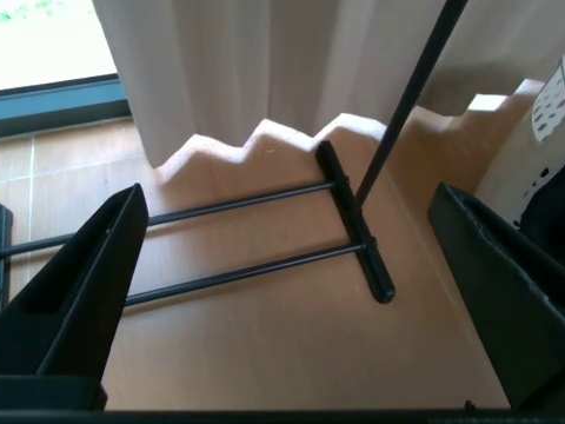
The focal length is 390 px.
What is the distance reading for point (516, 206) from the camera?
2.477 feet

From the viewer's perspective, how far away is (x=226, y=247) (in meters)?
0.85

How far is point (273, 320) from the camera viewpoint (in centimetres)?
77.8

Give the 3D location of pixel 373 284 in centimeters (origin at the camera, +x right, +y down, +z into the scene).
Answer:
(19.1, 15.1, 81.9)

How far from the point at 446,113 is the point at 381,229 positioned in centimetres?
40.7

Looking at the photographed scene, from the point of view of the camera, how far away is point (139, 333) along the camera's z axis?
2.434ft

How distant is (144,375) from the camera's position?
0.70 metres

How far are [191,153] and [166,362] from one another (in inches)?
19.72

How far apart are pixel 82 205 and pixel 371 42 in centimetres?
74.5

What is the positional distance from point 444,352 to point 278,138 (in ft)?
2.06

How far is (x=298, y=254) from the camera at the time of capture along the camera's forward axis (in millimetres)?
856

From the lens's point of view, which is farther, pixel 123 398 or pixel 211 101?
pixel 211 101

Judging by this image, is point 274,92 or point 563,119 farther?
point 274,92

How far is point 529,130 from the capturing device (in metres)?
0.71

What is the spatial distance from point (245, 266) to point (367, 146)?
471 millimetres

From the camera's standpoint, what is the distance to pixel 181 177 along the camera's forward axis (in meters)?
0.93

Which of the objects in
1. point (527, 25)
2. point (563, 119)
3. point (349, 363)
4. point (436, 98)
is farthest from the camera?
point (436, 98)

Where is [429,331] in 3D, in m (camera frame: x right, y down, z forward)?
(0.296, 0.241, 0.794)

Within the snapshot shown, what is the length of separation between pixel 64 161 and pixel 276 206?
1.748 feet

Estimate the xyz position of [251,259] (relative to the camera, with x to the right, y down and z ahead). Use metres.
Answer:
(-0.067, 0.103, 0.839)

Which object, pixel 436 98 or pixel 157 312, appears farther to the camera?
pixel 436 98

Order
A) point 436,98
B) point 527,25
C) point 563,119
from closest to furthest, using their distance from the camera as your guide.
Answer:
1. point 563,119
2. point 527,25
3. point 436,98

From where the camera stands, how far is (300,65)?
82.4 centimetres
